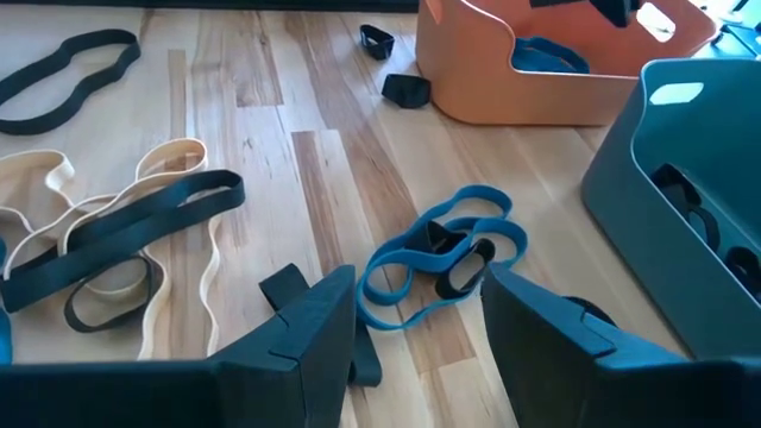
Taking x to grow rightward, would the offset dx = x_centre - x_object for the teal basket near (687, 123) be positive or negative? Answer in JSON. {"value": "negative"}
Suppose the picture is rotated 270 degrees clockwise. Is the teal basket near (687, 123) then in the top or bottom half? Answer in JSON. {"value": "top"}
